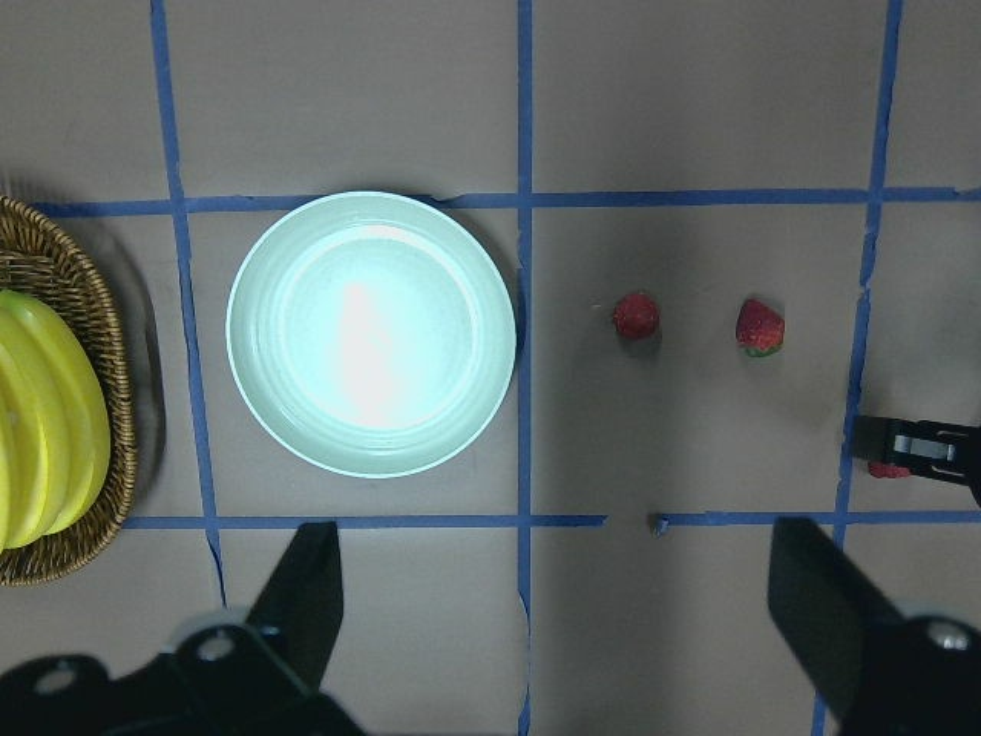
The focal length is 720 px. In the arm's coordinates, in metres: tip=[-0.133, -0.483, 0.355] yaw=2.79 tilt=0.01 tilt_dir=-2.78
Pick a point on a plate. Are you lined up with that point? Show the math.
Plate: pixel (370, 325)
Where the gripper would land: (526, 322)
Error right in the picture ≈ -0.109 m
Error up in the picture ≈ 0.001 m
Picture right, in the arm's axes = (cos(yaw), sin(yaw)) = (cos(2.79), sin(2.79)) = (-0.939, 0.344)
Picture up, in the arm's axes = (-sin(yaw), cos(yaw)) = (-0.344, -0.939)
Move = error right × picture right + error up × picture up = -0.109 × (-0.939, 0.344) + 0.001 × (-0.344, -0.939) = (0.102, -0.038) m
Target = tip + move = (-0.133, -0.483) + (0.102, -0.038) = (-0.031, -0.521) m
Distance to move = √(0.102² + (-0.038)²) = 0.109 m
Lined up (within 0.02 m)? 0.109 ≥ 0.02, so no
